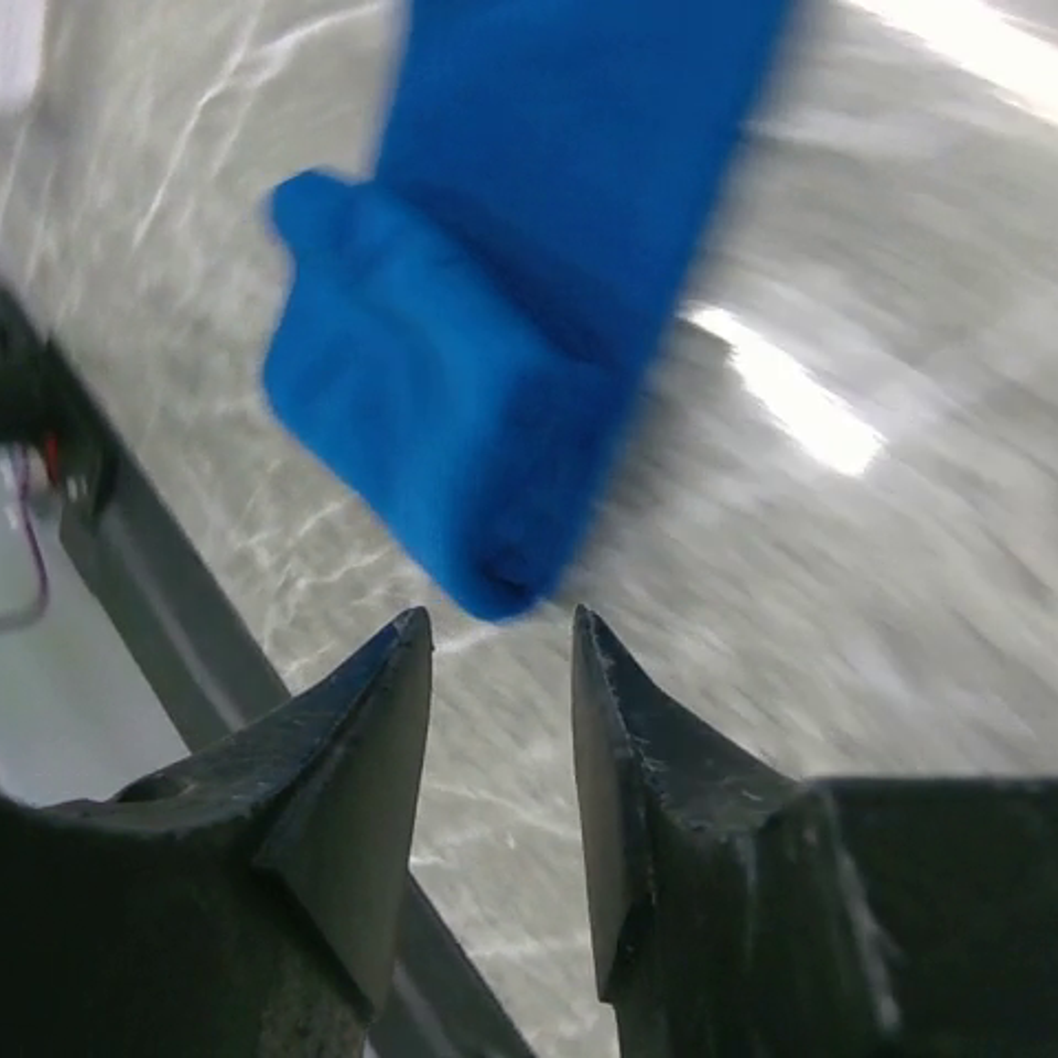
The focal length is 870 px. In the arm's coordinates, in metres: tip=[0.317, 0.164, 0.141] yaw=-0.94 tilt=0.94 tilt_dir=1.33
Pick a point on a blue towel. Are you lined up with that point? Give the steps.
Blue towel: at (479, 309)
Going straight down, the gripper lands at: (816, 518)
Offset right in the picture ≈ -0.091 m
Offset up in the picture ≈ 0.058 m
Picture right, in the arm's axes = (cos(yaw), sin(yaw)) = (cos(-0.94), sin(-0.94)) = (0.590, -0.808)
Picture up, in the arm's axes = (-sin(yaw), cos(yaw)) = (0.808, 0.590)
Move = offset right * picture right + offset up * picture up = -0.091 * (0.590, -0.808) + 0.058 * (0.808, 0.590) = (-0.007, 0.108) m
New position = tip + move = (0.317, 0.164) + (-0.007, 0.108) = (0.310, 0.272) m
Distance to move = sqrt((-0.007)^2 + 0.108^2) = 0.108 m
Lined up (within 0.02 m)? 0.108 >= 0.02, so no
